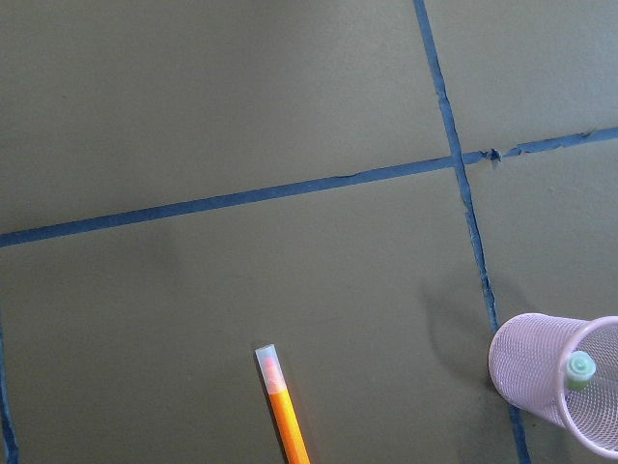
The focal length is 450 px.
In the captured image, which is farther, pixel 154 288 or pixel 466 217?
pixel 466 217

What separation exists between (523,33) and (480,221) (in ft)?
0.613

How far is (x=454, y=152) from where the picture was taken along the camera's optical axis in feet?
1.320

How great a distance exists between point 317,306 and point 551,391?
179mm

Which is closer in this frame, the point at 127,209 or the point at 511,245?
the point at 127,209

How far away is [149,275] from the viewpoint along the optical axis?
367 mm

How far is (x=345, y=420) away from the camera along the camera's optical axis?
14.51 inches

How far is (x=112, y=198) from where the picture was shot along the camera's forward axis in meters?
0.371

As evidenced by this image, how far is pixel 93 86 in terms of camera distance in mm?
380

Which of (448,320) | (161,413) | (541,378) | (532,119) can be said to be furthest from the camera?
(532,119)

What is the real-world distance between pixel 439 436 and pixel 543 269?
171 millimetres

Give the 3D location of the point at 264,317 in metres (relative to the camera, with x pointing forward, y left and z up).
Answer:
(0.372, 0.038, -0.069)

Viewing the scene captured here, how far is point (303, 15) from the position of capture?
40.3cm

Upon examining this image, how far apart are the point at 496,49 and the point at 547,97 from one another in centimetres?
6.4

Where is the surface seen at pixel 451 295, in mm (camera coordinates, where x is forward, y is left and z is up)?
(388, -123, -52)

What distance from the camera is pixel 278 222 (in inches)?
15.03

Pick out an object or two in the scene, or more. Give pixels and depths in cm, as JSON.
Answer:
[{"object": "orange pen", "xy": [285, 417], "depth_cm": 35.8}, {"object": "holder", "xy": [541, 388], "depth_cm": 31.5}]

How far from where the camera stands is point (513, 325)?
0.382 meters
